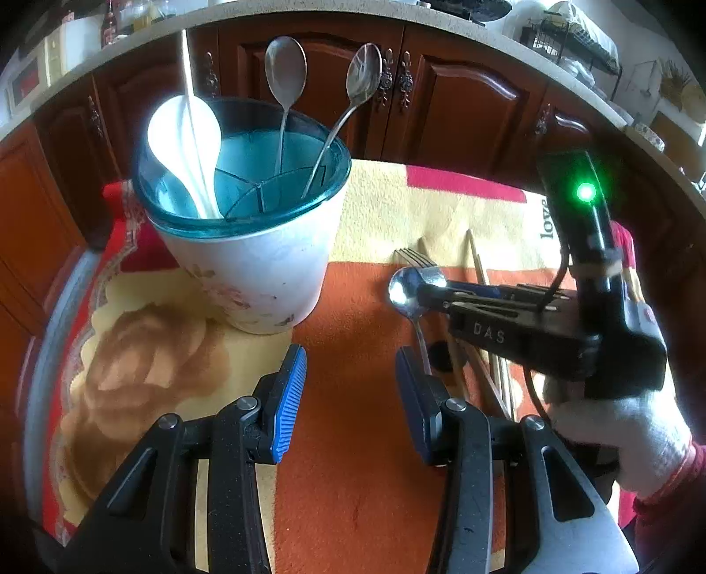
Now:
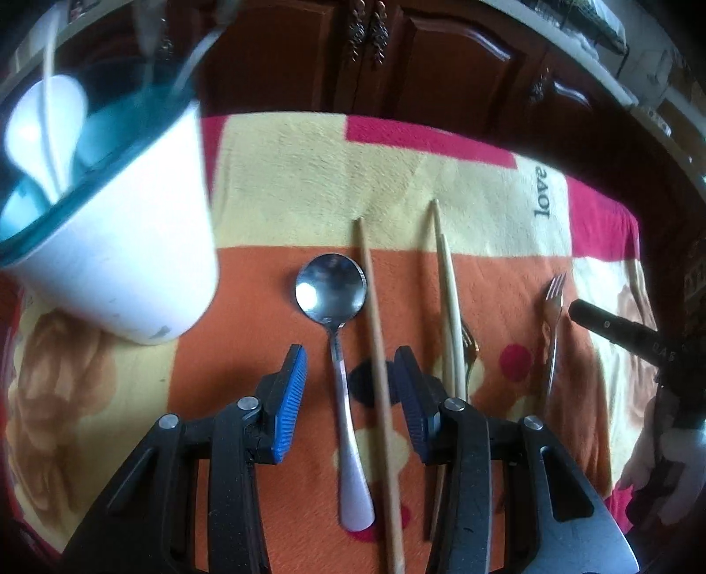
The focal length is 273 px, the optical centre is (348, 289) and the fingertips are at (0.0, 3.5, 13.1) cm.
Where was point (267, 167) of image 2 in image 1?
[352, 203]
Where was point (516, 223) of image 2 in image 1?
[528, 244]
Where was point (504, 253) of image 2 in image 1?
[520, 267]
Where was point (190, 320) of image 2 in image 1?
[304, 314]
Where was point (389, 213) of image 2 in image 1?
[439, 240]
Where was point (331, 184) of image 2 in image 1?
[398, 218]
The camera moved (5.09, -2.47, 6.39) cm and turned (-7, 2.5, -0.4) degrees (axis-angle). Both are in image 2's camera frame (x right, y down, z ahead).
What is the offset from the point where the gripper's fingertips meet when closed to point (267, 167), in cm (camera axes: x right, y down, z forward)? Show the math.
In image 1: (352, 203)
Lens distortion: too large to triangulate
Estimated depth ≈ 17.5 cm
Right of the camera ≈ -5.8 cm
Down from the camera ≈ -8.7 cm
Offset = (right, down, depth) − fingertips = (-5.8, -8.7, 17.5) − (0.0, 3.5, 13.1) = (-5.8, -12.2, 4.4) cm
If I closed now, would that point be between the fingertips? no
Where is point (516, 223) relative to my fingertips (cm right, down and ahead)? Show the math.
In image 1: (528, 244)
Lens distortion: too large to triangulate
Estimated depth ≈ 20.8 cm
Right of the camera ≈ 15.2 cm
Down from the camera ≈ -6.0 cm
Offset = (right, down, depth) − fingertips = (15.2, -6.0, 20.8) − (0.0, 3.5, 13.1) = (15.2, -9.5, 7.7) cm
If I closed now, would that point be between the fingertips? no
